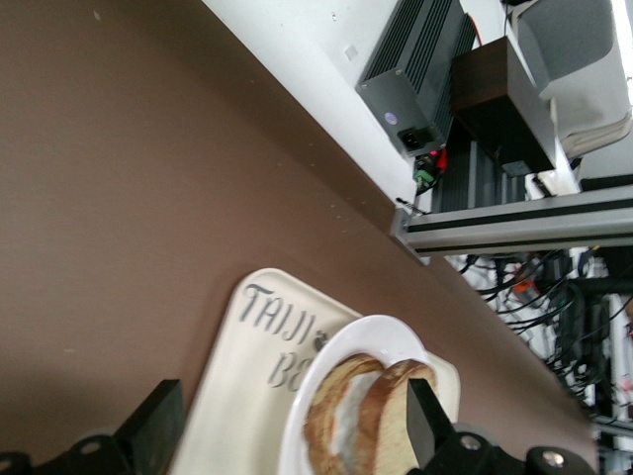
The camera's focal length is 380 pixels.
### Estimate the camera's range to the stacked bread located at (368,411). Answer in inches. A rough figure will do. Just the number.
12

### How far away from the viewer does the spot at (420,314) sit in inches? A rough figure will do. Just the number.
19

### Does the spot at (578,197) appear deeper in the image than the spot at (111,134)? Answer yes or no.
Yes

### The spot at (398,318) vs the spot at (592,66): is the first one farther from the camera? Answer yes or no.
No

### What's the distance from my viewpoint to the spot at (516,101) in inches? A rough figure will do. Just the number.
18

### If I'm looking through this camera, how far away is the spot at (275,209) in inches? A rough figure will do. Just the number.
13

### Measure the stacked bread located at (368,411) to the spot at (420,314), straight line. Answer in inches. A rough figure will do. Just the number.
8

